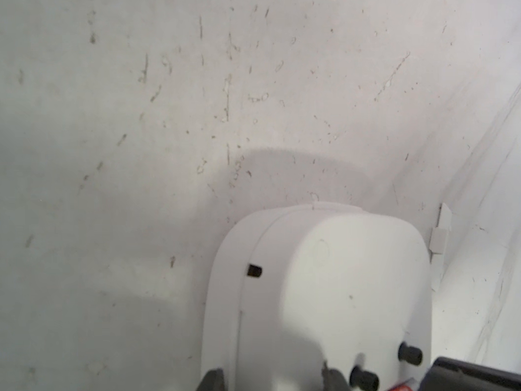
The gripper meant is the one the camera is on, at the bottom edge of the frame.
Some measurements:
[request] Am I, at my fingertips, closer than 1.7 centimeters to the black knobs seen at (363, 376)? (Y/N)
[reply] N
